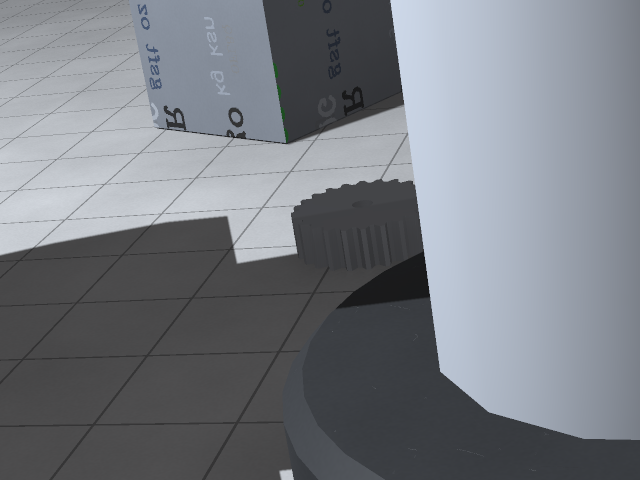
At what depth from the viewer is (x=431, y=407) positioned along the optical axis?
20.8cm

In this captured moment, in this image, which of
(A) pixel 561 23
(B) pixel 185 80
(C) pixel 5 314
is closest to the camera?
(A) pixel 561 23

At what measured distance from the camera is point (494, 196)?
18.7cm

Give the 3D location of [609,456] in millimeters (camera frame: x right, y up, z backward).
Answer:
(40, -30, -187)

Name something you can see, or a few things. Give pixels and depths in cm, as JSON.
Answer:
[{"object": "gear", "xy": [359, 225], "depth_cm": 35.6}]

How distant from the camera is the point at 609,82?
172 millimetres

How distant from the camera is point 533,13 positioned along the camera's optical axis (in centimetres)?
17.2

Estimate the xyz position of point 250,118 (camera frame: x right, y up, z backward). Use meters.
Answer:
(-0.025, 0.043, -0.484)

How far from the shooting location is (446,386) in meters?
0.213

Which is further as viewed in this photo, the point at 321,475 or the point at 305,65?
the point at 305,65

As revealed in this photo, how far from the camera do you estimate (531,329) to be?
19.2cm

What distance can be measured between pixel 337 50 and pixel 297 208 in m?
0.128

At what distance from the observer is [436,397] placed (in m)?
0.210

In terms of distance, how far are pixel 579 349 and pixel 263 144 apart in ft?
0.995

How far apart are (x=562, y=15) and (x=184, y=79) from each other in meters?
0.341

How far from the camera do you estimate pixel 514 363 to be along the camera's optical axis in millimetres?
196

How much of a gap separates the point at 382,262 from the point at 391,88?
168 mm

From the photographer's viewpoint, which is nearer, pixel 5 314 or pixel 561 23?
pixel 561 23
